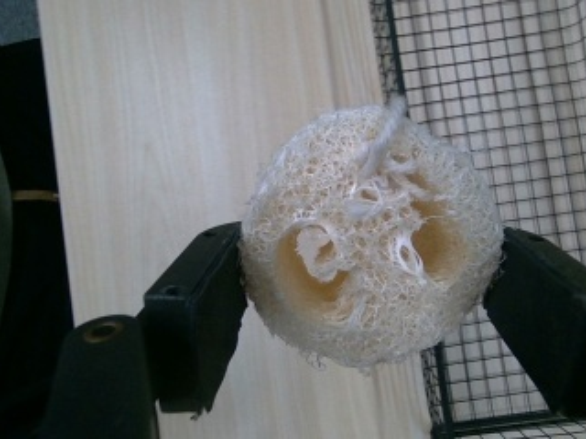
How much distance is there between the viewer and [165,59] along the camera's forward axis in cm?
30.2

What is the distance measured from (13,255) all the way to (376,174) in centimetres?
43.5

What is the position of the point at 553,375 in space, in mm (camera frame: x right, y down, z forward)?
(47, 28, 67)

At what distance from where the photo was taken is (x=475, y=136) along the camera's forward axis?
0.889 feet

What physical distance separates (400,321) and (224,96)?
0.26 metres

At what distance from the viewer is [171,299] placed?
0.07 metres

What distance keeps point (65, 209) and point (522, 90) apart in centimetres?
34.2

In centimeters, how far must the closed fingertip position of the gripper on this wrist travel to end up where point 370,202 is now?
4.0

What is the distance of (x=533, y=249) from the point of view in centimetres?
7.5

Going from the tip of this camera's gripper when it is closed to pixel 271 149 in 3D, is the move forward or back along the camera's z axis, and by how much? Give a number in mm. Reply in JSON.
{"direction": "forward", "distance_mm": 178}

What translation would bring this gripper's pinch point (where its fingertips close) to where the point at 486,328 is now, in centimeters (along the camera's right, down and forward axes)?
(11.5, 6.9, 15.3)

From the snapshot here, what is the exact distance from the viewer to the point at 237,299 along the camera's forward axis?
8.8 cm

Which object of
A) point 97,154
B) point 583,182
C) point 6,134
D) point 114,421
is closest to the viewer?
point 114,421

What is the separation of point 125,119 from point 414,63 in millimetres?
215

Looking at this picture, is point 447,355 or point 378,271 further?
point 447,355

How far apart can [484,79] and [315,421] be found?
0.883ft

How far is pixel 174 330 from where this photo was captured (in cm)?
6.7

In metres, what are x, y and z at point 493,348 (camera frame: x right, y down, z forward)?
(0.139, 0.089, 0.263)

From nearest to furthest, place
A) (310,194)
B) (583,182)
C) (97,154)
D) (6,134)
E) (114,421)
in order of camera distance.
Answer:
(114,421) < (310,194) < (583,182) < (97,154) < (6,134)

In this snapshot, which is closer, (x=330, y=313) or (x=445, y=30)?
(x=330, y=313)

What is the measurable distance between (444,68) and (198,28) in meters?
0.18

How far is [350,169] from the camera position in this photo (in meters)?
0.07

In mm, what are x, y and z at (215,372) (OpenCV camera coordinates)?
(-15, 29, 77)

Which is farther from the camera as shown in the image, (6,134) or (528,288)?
(6,134)

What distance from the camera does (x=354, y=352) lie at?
79 mm

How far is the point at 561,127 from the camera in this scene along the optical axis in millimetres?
264

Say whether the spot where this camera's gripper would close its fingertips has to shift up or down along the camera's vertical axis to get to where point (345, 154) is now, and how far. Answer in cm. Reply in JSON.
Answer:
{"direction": "up", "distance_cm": 1.8}
